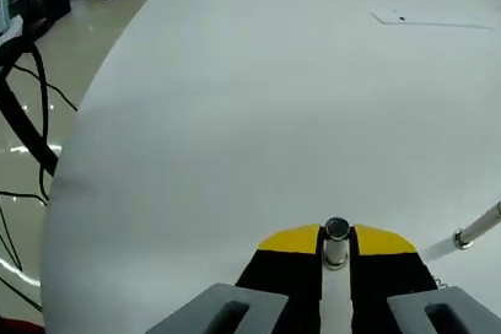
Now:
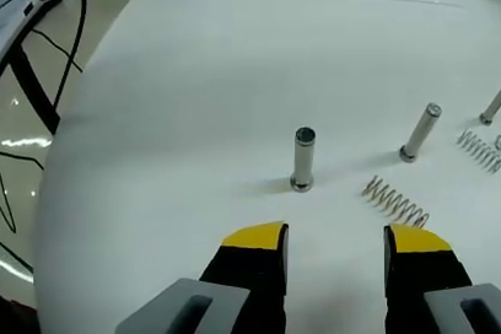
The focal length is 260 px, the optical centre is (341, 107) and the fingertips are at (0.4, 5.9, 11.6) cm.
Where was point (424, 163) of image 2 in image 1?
[477, 245]
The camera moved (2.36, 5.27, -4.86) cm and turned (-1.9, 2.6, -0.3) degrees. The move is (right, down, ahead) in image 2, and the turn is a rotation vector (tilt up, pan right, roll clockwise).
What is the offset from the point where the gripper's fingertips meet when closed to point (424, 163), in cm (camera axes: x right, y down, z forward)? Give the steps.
In image 1: (477, 245)
Lens distortion: too large to triangulate
Estimated depth ≈ 21.3 cm
Right of the camera ≈ 7.1 cm
Down from the camera ≈ 4.9 cm
From the fingertips = (right, down, depth) − fingertips = (7.1, 4.9, 21.3) − (0.4, 5.9, 11.6) = (6.7, -1.0, 9.7) cm
Between the fingers? no
